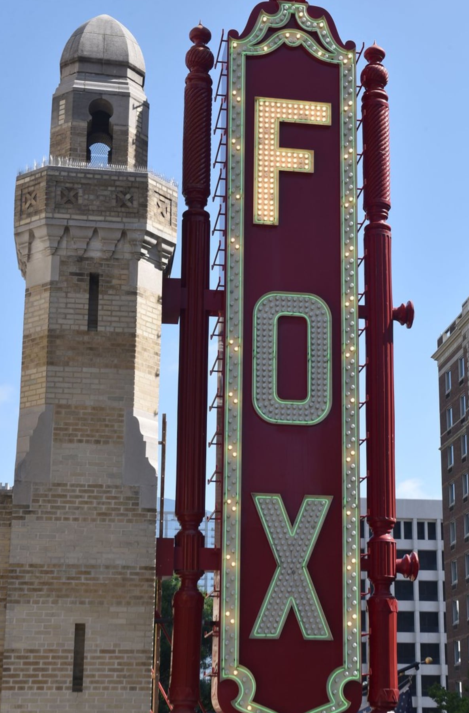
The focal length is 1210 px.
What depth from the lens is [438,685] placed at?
46723 mm

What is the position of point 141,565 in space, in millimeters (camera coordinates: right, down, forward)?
(-1583, 3562, 20501)

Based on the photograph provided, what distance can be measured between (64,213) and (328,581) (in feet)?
26.9

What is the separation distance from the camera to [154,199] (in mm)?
22510

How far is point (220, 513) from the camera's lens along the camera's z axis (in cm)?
2069

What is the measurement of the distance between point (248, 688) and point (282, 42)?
12.1m

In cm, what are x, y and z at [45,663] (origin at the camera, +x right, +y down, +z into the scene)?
(-315, 511, 1999)

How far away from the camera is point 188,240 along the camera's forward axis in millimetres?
22112

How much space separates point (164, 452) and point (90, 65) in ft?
28.9

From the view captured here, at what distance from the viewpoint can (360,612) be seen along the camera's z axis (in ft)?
67.0

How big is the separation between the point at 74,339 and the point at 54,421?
1547 mm

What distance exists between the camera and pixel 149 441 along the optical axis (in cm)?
2119

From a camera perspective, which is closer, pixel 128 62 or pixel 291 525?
pixel 291 525

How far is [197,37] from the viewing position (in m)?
23.0

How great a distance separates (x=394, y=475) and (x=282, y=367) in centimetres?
278

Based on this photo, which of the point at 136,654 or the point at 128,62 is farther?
the point at 128,62

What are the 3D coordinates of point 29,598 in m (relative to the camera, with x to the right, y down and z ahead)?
(-3.46, 4.07, 20.27)

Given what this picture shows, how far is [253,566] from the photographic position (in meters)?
20.4

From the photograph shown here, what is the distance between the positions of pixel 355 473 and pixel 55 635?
582 cm

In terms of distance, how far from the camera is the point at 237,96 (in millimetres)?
22819
